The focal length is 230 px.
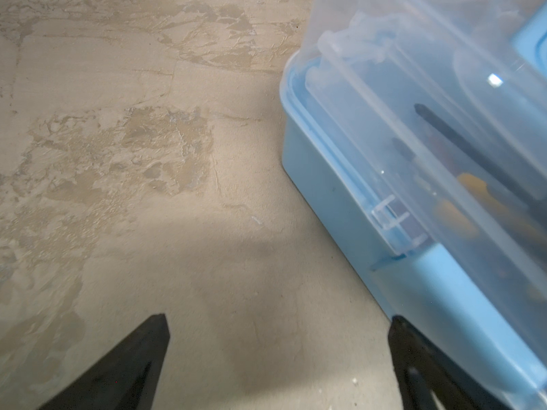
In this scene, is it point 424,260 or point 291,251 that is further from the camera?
point 291,251

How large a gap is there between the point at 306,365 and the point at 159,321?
0.316 ft

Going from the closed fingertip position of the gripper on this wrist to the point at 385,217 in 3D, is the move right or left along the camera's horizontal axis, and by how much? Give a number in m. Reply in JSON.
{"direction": "right", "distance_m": 0.048}

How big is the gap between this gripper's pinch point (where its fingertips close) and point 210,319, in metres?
0.07

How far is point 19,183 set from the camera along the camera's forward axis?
0.561 feet

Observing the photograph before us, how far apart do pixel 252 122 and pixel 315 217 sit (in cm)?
9.8

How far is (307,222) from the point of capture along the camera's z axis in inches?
6.93

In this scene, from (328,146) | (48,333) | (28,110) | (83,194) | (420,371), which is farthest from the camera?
(28,110)

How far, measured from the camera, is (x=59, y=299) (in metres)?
0.15

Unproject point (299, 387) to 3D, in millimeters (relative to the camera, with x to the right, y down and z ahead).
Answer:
(16, 101, 139)

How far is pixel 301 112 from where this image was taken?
4.56 inches

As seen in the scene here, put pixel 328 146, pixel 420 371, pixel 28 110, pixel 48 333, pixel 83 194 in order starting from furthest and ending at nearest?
1. pixel 28 110
2. pixel 83 194
3. pixel 48 333
4. pixel 328 146
5. pixel 420 371

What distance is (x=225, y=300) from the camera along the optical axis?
0.15 meters

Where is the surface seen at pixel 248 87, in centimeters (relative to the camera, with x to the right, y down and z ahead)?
(-2.5, -10.7, 22.0)

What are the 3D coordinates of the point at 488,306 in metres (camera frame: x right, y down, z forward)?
(0.074, 0.033, 0.079)

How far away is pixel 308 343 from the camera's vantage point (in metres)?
0.15

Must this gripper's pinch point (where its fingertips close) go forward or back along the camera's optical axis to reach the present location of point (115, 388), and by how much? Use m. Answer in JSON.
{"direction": "back", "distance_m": 0.026}

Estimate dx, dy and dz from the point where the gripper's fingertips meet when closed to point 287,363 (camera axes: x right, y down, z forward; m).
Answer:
(0.008, 0.042, 0.048)

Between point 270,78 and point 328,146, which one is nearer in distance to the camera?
point 328,146

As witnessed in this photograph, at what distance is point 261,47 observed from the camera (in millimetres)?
242

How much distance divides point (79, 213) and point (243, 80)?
17.1cm

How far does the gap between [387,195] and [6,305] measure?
227mm

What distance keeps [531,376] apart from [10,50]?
1.331ft

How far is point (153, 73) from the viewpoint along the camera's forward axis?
218 millimetres

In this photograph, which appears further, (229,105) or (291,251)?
(229,105)

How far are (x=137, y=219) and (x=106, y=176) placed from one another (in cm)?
4.4

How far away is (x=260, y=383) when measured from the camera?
0.14 m
